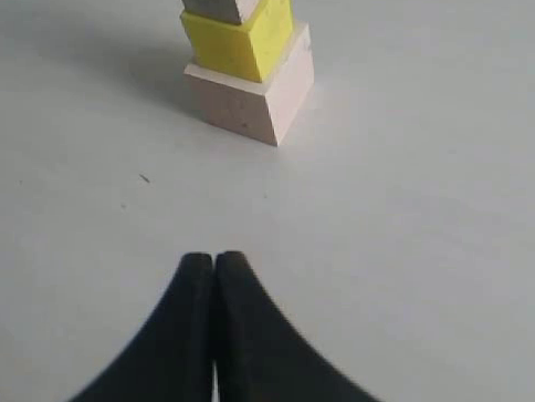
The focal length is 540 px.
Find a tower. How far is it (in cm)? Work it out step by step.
Pixel: (244, 40)
Endpoints: (184, 27), (291, 5)
Size in the image = sqrt((291 - 184)^2 + (27 - 5)^2) = 109 px
True size: about 8.5 cm
Depth = focal length * true size / size in the image = 540 * 8.5 / 109 = 42.1 cm
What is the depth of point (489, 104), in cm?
46.6
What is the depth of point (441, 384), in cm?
36.8
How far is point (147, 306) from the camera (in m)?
0.444
